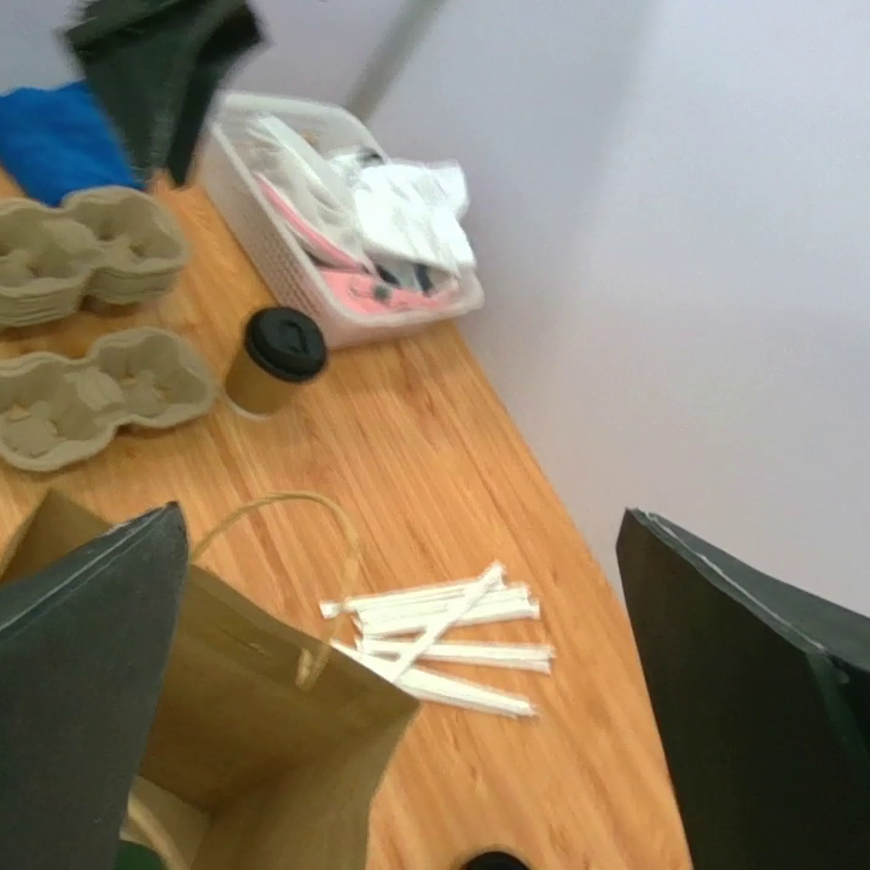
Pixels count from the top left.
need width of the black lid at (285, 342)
0.080 meters

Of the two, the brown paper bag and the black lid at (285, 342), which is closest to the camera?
The brown paper bag

